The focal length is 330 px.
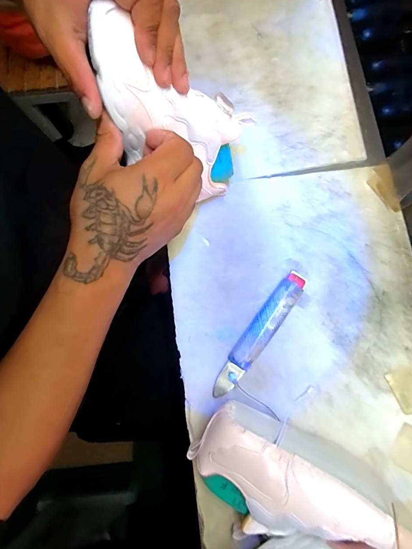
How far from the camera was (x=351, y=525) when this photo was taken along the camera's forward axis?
0.932 ft

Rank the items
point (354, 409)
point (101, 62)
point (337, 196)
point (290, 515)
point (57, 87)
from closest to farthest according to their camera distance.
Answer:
1. point (101, 62)
2. point (290, 515)
3. point (354, 409)
4. point (337, 196)
5. point (57, 87)

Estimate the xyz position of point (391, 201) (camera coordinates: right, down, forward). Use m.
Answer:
(0.234, -0.093, 0.404)

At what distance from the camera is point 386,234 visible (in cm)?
40.0

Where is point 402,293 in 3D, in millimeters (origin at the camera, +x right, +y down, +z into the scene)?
(235, 23, 386)

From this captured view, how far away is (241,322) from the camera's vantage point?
1.264ft

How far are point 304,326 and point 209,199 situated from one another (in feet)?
0.63

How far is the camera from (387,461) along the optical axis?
350mm

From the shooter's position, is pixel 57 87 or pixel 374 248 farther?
pixel 57 87

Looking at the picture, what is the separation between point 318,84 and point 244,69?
105 mm

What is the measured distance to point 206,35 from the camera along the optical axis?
0.45m

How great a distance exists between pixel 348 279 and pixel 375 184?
0.13 metres

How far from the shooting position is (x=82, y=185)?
265mm

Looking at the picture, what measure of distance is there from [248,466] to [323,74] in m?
0.49

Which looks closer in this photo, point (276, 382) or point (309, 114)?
point (276, 382)

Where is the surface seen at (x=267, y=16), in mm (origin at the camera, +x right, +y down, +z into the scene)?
(90, -379, 461)

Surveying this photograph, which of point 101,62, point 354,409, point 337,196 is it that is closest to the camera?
point 101,62

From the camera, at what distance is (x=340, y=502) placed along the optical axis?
286 mm

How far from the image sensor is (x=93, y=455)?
0.97 meters

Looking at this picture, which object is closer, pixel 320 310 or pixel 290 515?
pixel 290 515

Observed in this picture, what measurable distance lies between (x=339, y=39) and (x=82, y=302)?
49.9 cm

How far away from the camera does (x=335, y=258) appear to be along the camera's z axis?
0.39 meters

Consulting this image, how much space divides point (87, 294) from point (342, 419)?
0.990ft
